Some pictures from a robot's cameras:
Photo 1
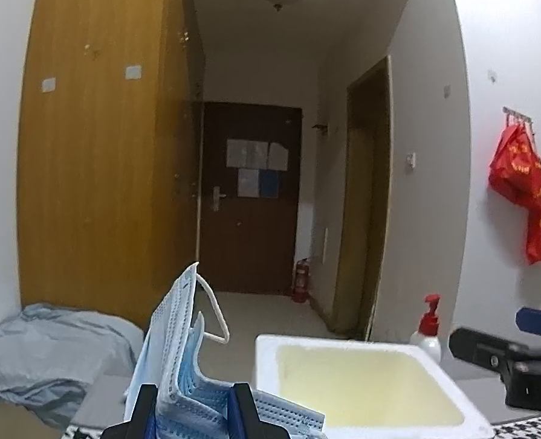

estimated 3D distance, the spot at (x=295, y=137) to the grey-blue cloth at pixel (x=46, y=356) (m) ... 3.41
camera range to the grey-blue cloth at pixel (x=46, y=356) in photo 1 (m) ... 0.97
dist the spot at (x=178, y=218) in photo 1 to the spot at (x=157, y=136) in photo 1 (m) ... 0.89
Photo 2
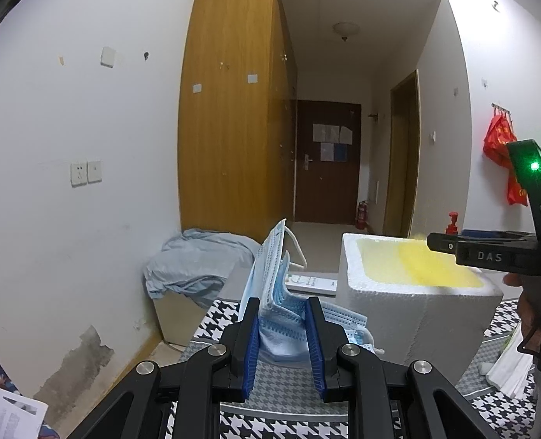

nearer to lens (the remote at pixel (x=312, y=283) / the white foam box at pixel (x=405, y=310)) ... white foam box
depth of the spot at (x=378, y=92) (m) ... 2.92
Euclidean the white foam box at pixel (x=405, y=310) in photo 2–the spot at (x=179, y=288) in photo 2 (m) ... 1.06
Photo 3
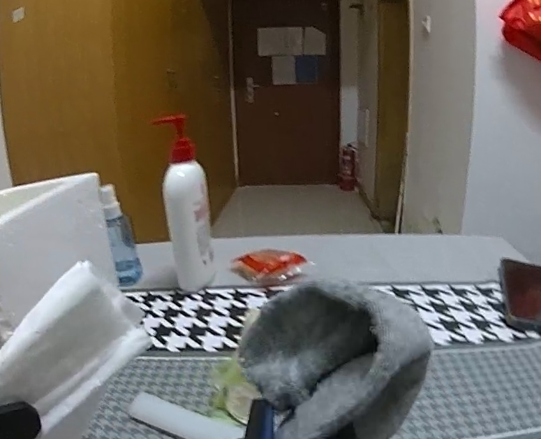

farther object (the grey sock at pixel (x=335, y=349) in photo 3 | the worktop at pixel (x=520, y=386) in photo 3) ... worktop
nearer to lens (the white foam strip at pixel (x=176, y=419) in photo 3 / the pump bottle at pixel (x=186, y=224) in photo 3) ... white foam strip
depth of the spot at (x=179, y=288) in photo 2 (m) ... 1.05
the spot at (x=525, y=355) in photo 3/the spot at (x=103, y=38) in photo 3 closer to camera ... spot at (x=525, y=355) in photo 3
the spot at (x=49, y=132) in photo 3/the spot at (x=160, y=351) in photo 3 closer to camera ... spot at (x=160, y=351) in photo 3
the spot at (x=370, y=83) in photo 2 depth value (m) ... 3.26
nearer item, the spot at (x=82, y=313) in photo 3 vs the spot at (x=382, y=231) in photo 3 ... spot at (x=82, y=313) in photo 3
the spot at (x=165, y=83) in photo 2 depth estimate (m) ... 1.17
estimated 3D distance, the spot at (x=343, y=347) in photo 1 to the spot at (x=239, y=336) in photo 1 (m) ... 2.51
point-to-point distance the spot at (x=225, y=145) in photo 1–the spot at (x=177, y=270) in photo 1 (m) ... 1.98
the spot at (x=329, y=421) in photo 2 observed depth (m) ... 0.19
